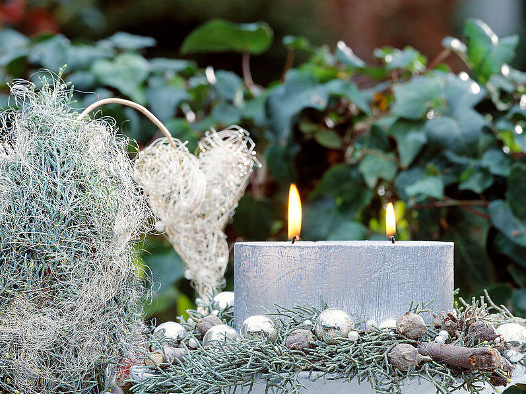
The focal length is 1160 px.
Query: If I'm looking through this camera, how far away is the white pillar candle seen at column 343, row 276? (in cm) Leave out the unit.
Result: 72.9
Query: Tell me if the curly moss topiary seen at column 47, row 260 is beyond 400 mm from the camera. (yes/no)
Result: yes
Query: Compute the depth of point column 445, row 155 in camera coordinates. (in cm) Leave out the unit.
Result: 107.5
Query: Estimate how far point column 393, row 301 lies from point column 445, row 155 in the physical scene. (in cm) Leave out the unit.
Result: 37.8
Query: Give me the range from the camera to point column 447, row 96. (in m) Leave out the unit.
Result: 1.061
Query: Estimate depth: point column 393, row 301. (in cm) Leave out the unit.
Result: 73.2
